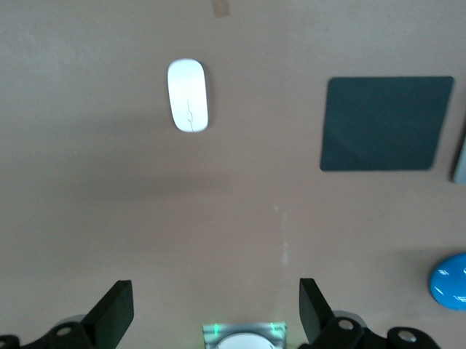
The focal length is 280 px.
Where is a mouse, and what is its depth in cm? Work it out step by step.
Pixel: (186, 76)
Endpoints: (184, 58), (191, 133)
Span in pixels = √((191 − 184)² + (133 − 58)²) = 75 px
True span ≈ 11.7 cm
Distance from the camera = focal length × true span ÷ span in pixels = 280 × 11.7 ÷ 75 = 43.7 cm
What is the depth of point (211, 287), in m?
0.609
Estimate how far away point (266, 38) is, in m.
0.430
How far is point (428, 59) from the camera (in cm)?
44.1
